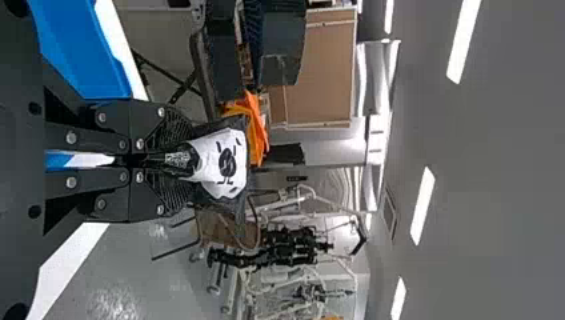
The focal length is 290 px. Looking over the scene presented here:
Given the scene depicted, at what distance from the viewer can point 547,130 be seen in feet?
6.609

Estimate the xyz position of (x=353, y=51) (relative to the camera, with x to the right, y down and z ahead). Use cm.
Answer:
(78.2, -125.1, 335.5)

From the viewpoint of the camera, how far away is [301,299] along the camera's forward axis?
406.2cm

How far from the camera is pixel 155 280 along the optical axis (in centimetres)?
209.0

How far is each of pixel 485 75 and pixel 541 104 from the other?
0.673 meters

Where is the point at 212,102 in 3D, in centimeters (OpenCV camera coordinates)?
(-31.8, -24.5, 124.3)

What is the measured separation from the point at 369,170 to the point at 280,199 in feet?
7.243

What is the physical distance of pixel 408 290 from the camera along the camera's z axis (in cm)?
458.7

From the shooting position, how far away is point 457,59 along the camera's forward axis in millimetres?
2831

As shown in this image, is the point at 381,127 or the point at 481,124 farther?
the point at 381,127

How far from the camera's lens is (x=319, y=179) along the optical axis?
5.275m

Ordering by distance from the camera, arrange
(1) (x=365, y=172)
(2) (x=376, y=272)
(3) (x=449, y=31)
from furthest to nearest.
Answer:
(2) (x=376, y=272)
(1) (x=365, y=172)
(3) (x=449, y=31)

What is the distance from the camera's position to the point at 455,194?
319.1 centimetres

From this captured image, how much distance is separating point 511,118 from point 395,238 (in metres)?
3.227

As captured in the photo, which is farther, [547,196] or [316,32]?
[316,32]

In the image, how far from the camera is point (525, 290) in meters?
2.270

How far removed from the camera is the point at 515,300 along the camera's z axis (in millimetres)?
2379

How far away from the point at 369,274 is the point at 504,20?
18.219 feet

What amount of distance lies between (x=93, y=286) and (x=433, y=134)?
3.657 m

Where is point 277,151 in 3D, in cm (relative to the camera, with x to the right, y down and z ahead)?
(-16.2, -14.1, 544.2)

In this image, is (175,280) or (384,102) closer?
(175,280)

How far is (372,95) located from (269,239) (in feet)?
8.962

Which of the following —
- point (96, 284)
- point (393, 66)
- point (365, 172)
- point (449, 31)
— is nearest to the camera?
point (96, 284)
